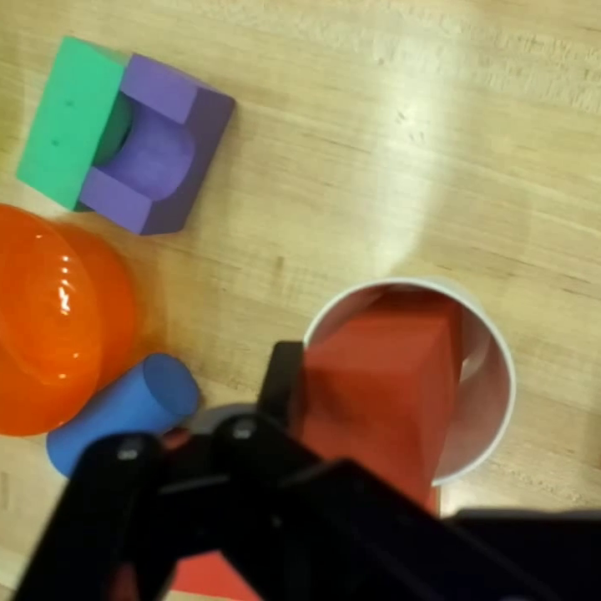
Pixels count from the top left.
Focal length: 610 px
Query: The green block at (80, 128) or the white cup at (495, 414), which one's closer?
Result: the white cup
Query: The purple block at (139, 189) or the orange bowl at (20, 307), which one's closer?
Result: the purple block
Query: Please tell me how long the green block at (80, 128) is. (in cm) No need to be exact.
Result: about 8 centimeters
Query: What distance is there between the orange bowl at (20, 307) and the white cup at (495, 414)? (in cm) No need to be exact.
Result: about 28 centimeters
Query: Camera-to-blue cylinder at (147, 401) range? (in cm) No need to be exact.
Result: about 31 centimeters
